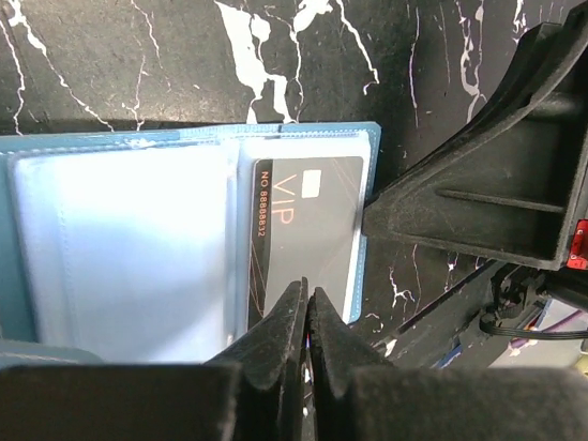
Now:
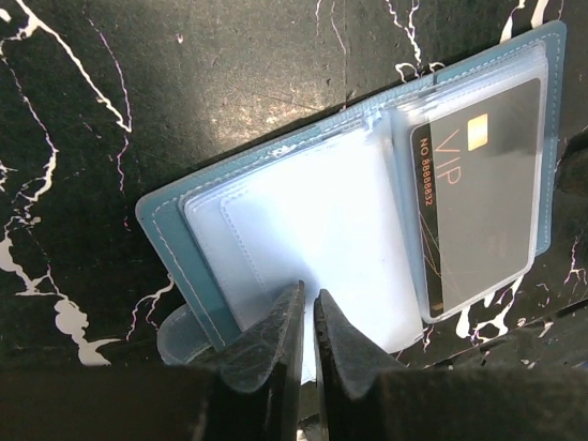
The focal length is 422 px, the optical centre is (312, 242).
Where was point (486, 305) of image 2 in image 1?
hidden
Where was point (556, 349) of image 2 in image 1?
[407, 360]
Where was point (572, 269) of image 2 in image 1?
[396, 293]
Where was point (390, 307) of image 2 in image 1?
hidden
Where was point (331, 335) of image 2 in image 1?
on the gripper
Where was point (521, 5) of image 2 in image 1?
[257, 100]
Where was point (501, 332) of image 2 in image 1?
hidden
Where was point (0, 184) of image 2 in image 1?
out of view
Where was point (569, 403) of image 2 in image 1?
on the gripper
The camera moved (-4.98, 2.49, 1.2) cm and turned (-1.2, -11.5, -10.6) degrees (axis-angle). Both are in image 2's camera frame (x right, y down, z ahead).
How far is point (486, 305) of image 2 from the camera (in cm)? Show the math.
Same point in image 1: hidden, so can't triangulate
Depth ≈ 21.4 cm
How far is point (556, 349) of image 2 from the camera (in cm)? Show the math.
Same point in image 1: (407, 360)
Lens distortion: small
Corrected for the turn = (407, 360) rotated by (1.2, 11.5, 10.6) degrees = (475, 382)
Shift in x = 475 − 556 = -81 px
Pixels from centre = 475 − 312 = 163 px
Depth = (focal length × move right − pixels from centre × move ahead) ÷ shift = (422 × (-4.98) − 163 × 1.2) ÷ (-81) = (-2101.56 − 195.6) ÷ (-81) = -2297.16 ÷ (-81) = 28.4 cm
